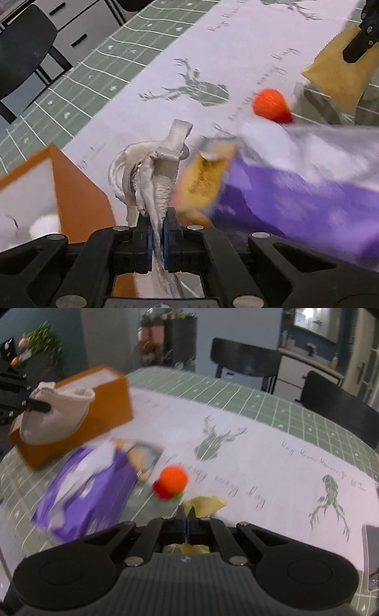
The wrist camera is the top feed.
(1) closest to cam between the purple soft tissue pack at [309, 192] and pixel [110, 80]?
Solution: the purple soft tissue pack at [309, 192]
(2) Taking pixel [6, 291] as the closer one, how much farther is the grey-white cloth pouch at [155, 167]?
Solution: about 3.5 in
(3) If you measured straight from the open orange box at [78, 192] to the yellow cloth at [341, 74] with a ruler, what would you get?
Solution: about 11.7 in
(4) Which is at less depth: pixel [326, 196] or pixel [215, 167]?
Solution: pixel [326, 196]
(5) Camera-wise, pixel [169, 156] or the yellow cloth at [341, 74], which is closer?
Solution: pixel [169, 156]
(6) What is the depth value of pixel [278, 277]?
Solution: about 2.9 in
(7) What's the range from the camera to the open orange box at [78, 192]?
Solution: about 11.8 in
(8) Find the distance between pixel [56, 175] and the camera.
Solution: about 10.8 in
